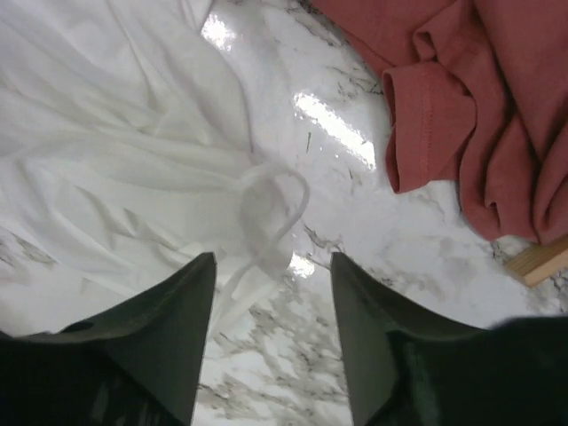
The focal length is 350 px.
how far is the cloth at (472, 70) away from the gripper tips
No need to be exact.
Roughly 0.16 m.

